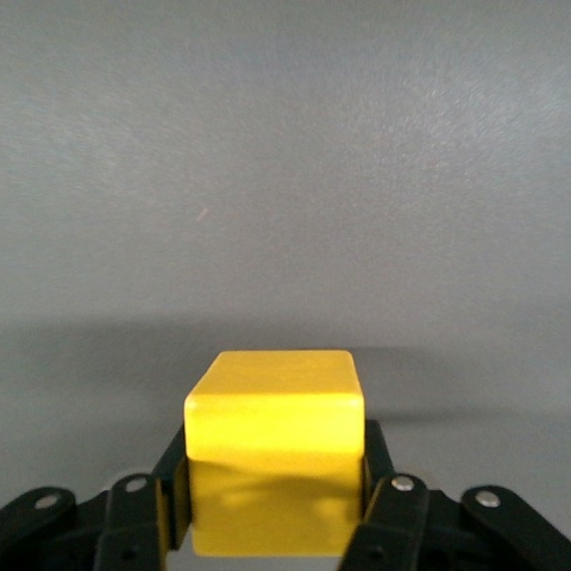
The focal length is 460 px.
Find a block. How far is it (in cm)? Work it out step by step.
Location: (273, 446)
Opposite edges: (186, 453), (364, 453)
Span in the image = 364 - 186 = 178 px
Physical span: about 5.1 cm
Depth = focal length * physical span / span in the image = 460 * 5.1 / 178 = 13.2 cm
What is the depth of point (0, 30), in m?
0.199
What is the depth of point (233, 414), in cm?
12.8
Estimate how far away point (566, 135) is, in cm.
20.2
